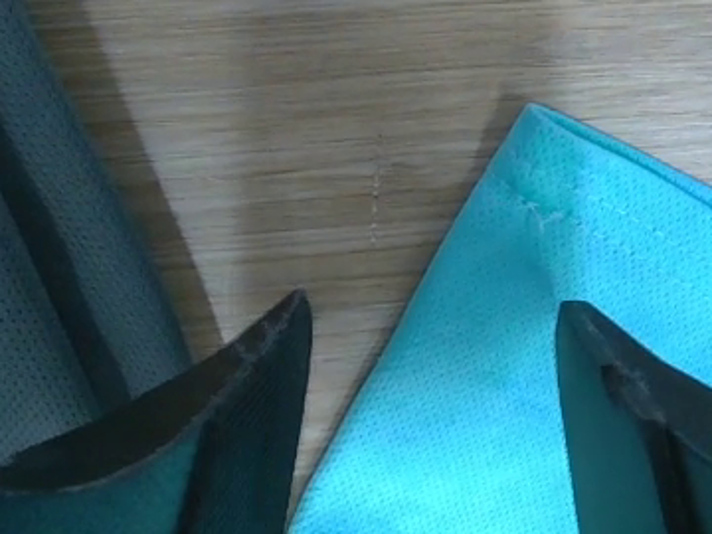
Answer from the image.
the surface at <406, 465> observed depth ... 16.9 centimeters
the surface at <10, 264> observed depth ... 12.9 centimeters
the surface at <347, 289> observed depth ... 15.5 centimeters
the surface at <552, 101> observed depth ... 14.0 centimeters
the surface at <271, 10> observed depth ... 13.4 centimeters
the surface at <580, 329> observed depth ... 11.9 centimeters
